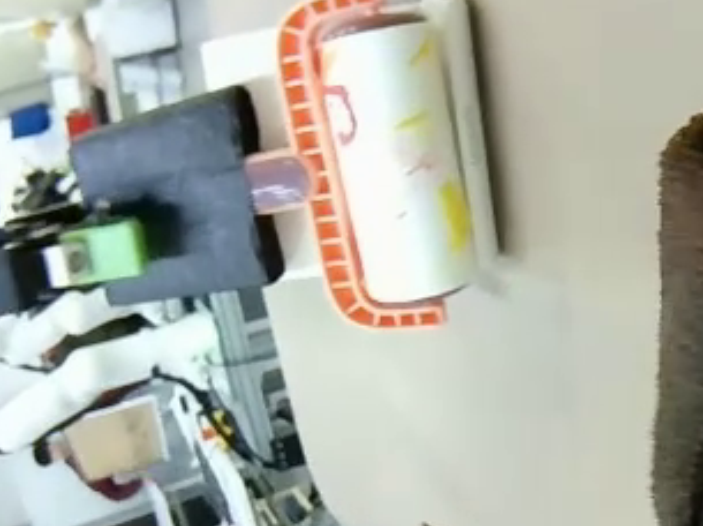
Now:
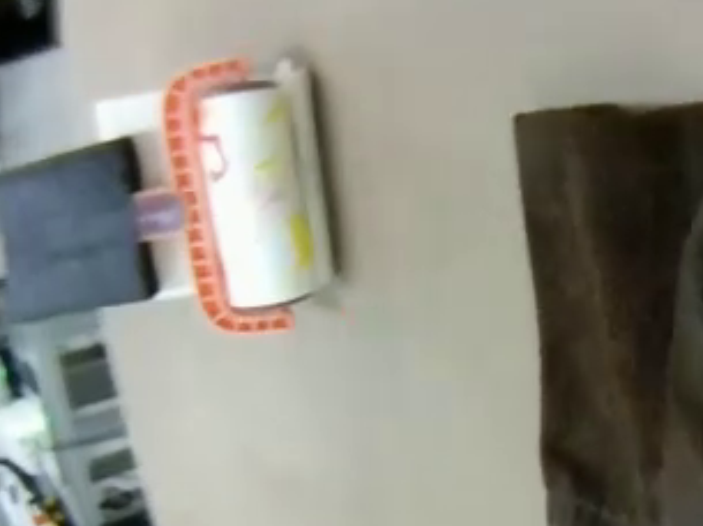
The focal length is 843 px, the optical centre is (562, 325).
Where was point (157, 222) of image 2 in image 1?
[274, 196]
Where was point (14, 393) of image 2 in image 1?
[188, 306]
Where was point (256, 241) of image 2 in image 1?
[398, 216]
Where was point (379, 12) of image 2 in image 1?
out of view
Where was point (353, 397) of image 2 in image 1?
[520, 399]
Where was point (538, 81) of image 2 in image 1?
out of view
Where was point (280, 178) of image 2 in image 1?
[427, 138]
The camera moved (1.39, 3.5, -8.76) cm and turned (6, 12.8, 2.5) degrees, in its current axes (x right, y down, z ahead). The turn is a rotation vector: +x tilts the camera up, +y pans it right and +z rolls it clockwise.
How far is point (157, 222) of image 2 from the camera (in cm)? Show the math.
Match in image 1: (274, 196)
Lens distortion: too large to triangulate
Depth by eye ≈ 38.2 cm
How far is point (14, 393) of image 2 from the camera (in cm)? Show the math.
Match in image 1: (188, 306)
Lens distortion: too large to triangulate
Depth by eye ≈ 183.4 cm
